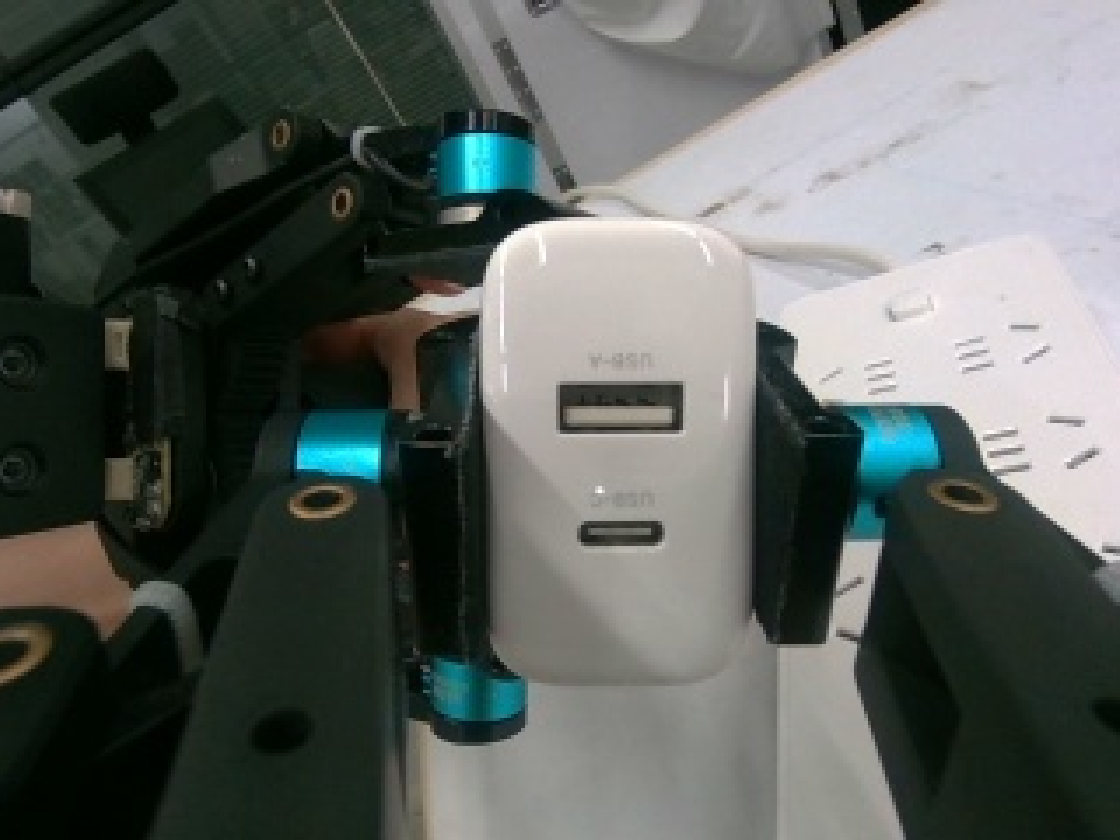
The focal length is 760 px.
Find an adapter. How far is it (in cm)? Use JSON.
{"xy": [617, 299], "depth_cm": 9.4}
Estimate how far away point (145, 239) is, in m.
0.155
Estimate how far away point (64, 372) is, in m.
0.146
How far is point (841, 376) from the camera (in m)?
0.237
